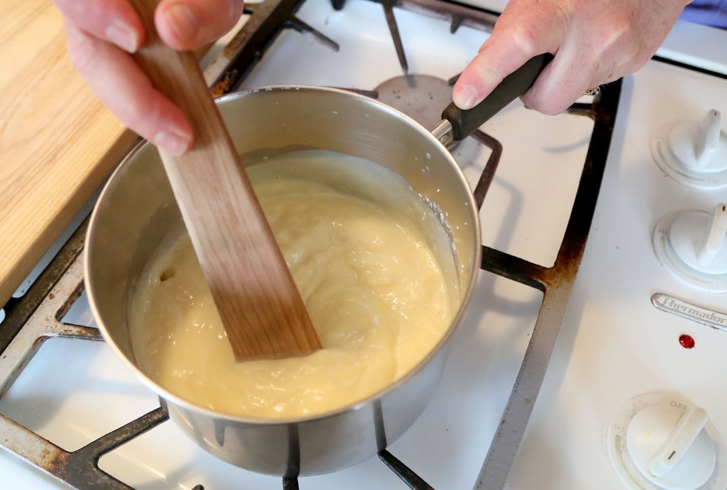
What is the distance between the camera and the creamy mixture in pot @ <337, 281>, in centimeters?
About 44.9cm.
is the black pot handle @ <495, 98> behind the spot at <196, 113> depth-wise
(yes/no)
yes
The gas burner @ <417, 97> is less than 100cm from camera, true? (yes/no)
yes
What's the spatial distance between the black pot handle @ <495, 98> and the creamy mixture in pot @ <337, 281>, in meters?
Looks like 0.140m.
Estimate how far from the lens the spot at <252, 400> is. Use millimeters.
395mm, roughly.
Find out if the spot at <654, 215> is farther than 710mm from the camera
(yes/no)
no
